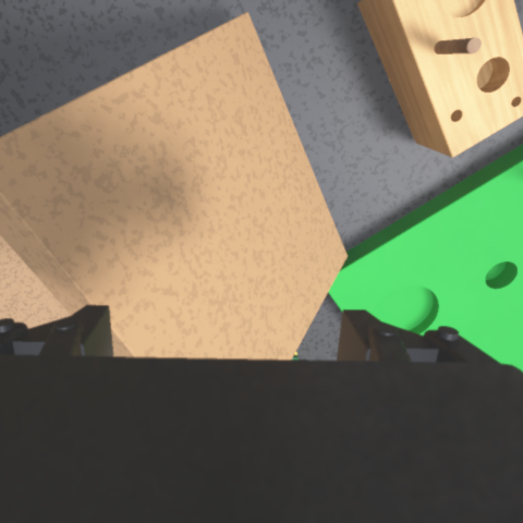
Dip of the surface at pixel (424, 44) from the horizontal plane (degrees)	0
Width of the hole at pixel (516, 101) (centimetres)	0.5
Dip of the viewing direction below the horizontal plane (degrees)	61
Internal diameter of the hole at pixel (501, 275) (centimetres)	2.4
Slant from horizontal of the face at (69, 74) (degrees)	0
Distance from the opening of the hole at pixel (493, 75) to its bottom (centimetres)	1.4
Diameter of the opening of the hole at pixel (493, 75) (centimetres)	1.7
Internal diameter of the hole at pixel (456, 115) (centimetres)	0.6
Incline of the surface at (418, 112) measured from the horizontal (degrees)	90
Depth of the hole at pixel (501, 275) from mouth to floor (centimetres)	1.3
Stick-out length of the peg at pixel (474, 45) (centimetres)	2.8
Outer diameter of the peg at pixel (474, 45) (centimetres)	0.6
